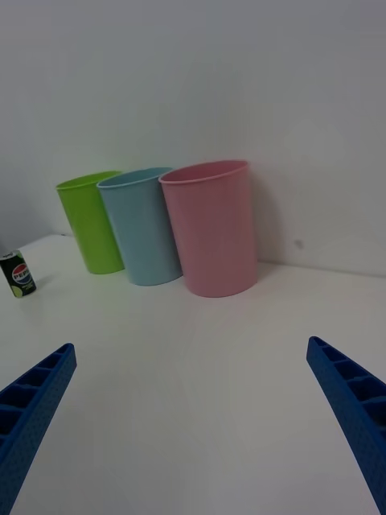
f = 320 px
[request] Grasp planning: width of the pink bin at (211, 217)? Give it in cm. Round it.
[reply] 14 cm.
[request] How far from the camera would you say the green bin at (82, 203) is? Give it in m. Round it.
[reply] 0.68 m.
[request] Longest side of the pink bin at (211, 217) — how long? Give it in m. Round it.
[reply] 0.25 m.
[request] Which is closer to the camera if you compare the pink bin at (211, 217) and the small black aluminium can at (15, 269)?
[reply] The pink bin.
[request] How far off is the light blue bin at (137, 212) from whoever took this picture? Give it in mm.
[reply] 579 mm.
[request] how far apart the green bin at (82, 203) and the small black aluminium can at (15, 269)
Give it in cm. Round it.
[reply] 23 cm.
